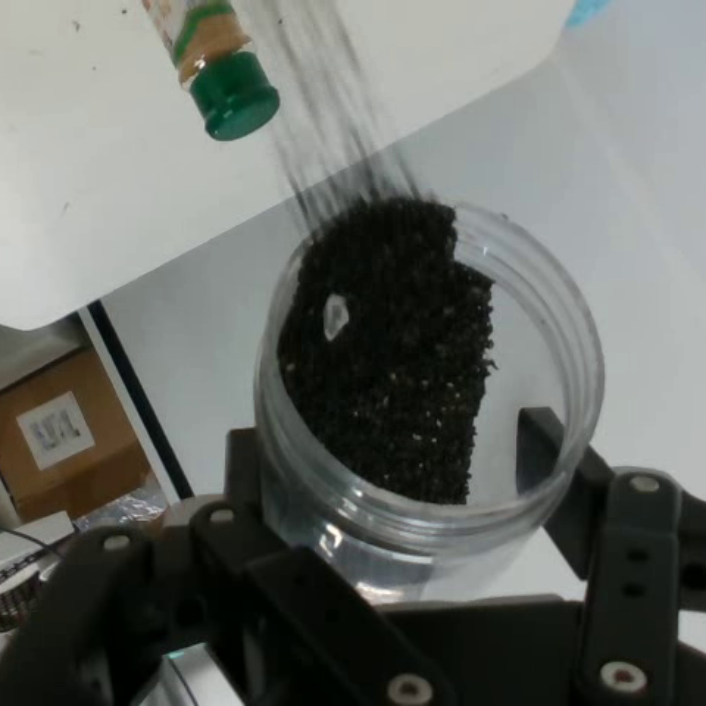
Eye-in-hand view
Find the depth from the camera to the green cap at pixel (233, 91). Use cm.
38.0 cm.
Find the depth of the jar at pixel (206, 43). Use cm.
38.4 cm.
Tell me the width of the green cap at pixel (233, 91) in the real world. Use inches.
1.2 in.
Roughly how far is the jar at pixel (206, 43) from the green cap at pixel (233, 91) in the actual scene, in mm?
25 mm.
